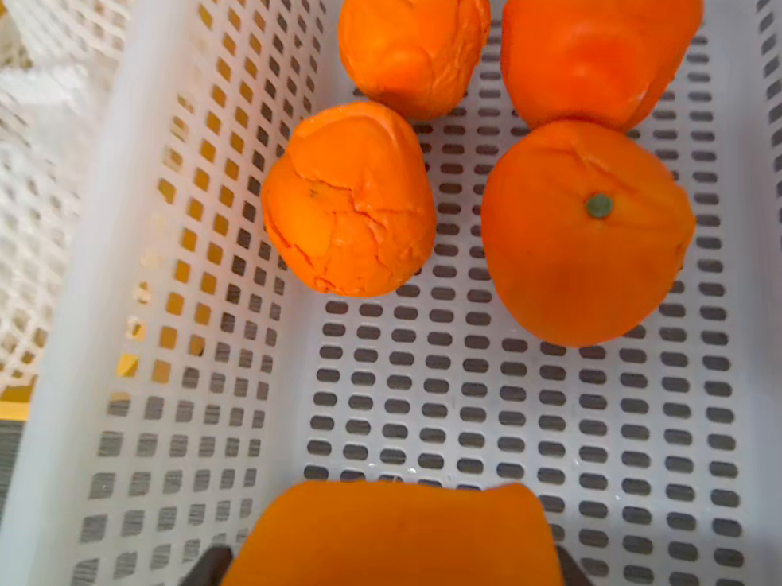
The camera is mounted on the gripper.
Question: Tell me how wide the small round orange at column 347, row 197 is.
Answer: 64 mm

